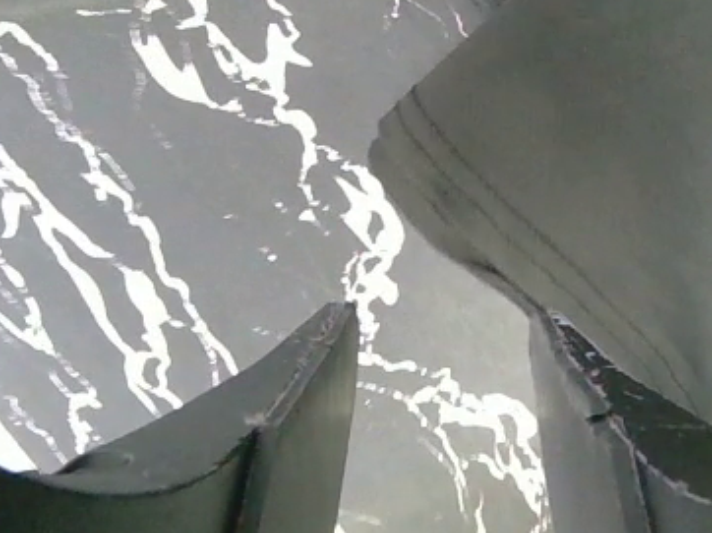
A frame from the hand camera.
Operator: How much farther into the scene does the point at (x=0, y=174) lie than the point at (x=189, y=160)?
Robot: 5.0 centimeters
Operator: How much farther into the scene does the point at (x=323, y=221) lie than the point at (x=435, y=213)?
Robot: 3.8 centimeters
Operator: I want to know how far the point at (x=355, y=290) is from the camera.
Robot: 23.7 centimeters
